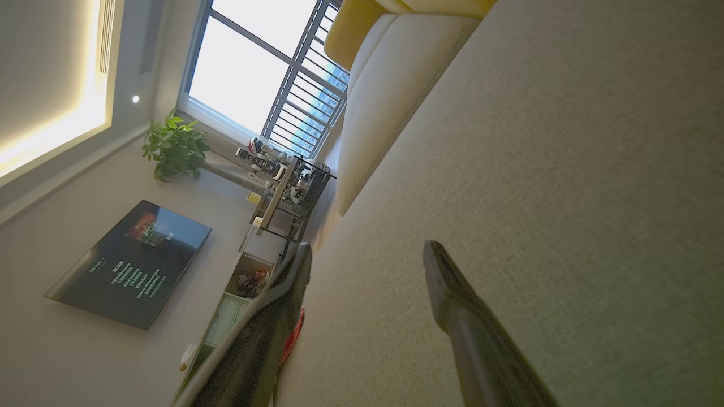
Comparing point (256, 368) with point (189, 321), the object at greater depth is point (189, 321).
Comparing point (539, 82) with point (244, 361), the object at greater depth is point (539, 82).
Comparing point (190, 177) with point (120, 176), the object at greater depth is point (190, 177).
Judging by eye, point (396, 278) is 26.3 cm from the camera.
In the real scene, point (244, 361) and point (189, 321) are separated by 291.7 cm, point to point.
